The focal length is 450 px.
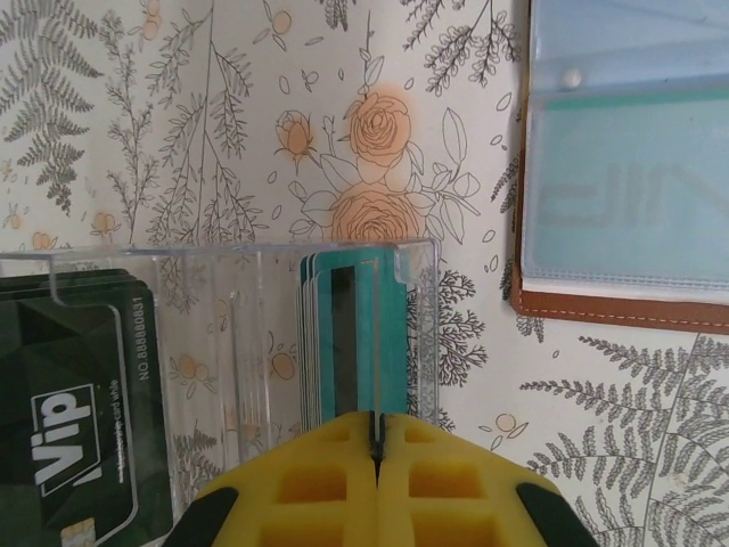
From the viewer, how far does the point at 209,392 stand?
22.6 centimetres

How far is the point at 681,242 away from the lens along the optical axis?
0.436 feet

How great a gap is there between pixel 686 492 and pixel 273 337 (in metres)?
0.169

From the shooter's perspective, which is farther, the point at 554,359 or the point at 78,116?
the point at 78,116

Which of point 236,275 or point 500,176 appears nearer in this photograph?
point 500,176

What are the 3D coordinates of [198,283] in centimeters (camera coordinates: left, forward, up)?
(8.4, 21.9, -0.4)

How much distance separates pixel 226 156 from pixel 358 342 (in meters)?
0.116

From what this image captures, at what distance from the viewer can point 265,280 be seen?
0.205 m

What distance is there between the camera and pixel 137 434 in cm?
14.4

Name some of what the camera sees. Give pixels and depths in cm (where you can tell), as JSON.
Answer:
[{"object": "clear rack", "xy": [228, 319]}, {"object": "teal card", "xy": [390, 342], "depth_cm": 16.3}]

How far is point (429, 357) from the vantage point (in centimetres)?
17.9

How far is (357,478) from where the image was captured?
67 mm

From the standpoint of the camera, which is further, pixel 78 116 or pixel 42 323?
pixel 78 116

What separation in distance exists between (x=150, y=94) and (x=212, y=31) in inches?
1.86

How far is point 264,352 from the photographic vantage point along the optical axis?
0.210m

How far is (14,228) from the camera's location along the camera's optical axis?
0.918 feet

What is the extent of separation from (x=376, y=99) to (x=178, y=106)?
4.13 inches

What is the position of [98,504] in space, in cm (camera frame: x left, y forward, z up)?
(8.4, 13.7, -7.2)
